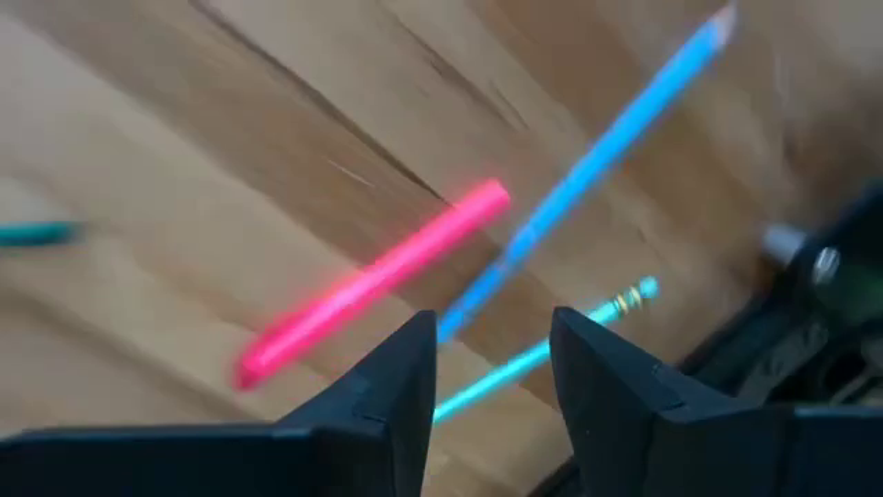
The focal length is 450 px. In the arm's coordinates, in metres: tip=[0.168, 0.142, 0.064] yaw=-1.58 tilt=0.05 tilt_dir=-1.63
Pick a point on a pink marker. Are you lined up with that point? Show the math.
Pink marker: at (313, 322)
Going straight down, the gripper lands at: (460, 224)
Error right in the picture ~ -0.063 m
Error up in the picture ~ -0.041 m
Picture right, in the arm's axes = (cos(yaw), sin(yaw)) = (cos(-1.58), sin(-1.58)) = (-0.009, -1.000)
Picture up, in the arm's axes = (-sin(yaw), cos(yaw)) = (1.000, -0.009)
Move = error right * picture right + error up * picture up = -0.063 * (-0.009, -1.000) + (-0.041) * (1.000, -0.009) = (-0.040, 0.063) m
New position = tip + move = (0.168, 0.142) + (-0.040, 0.063) = (0.128, 0.205) m
Length of the move = sqrt((-0.040)**2 + 0.063**2) = 0.075 m
Lined up (within 0.02 m)? 0.075 >= 0.02, so no
